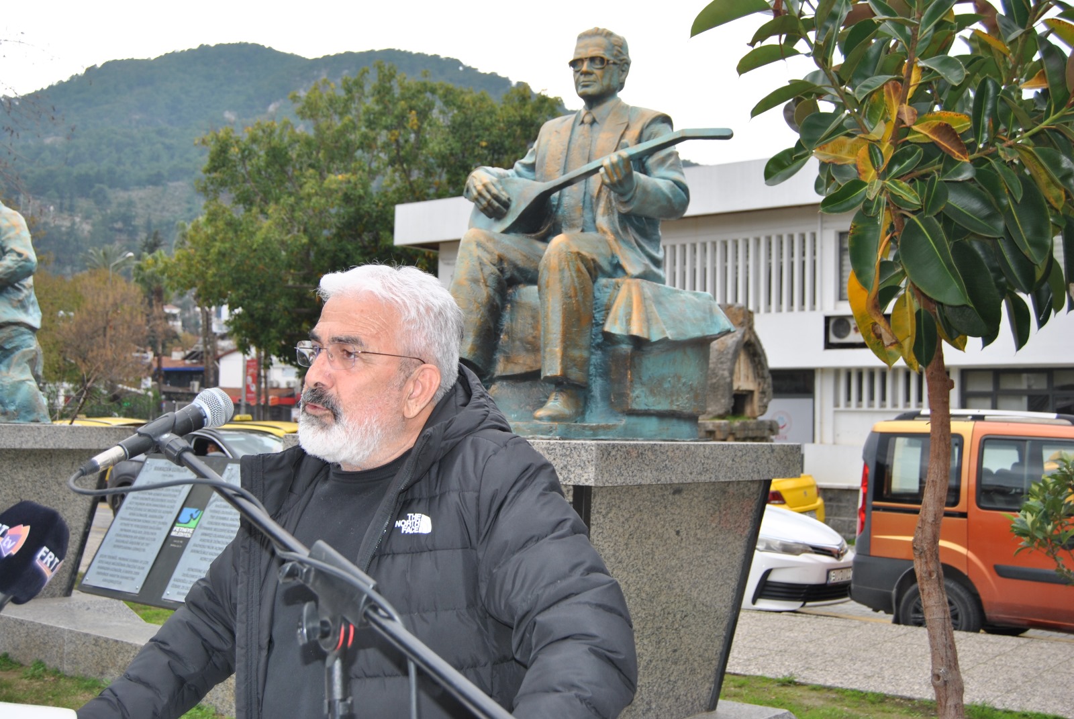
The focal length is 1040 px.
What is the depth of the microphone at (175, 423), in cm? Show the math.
Opposite edges: (80, 473), (230, 398)
Real size across the line of sight ≈ 35.5 cm
Apparent size = √((230 - 80)² + (473 - 398)²) = 168 px
Distance = focal length × real size / apparent size = 1040 × 35.5 / 168 = 219.8 cm
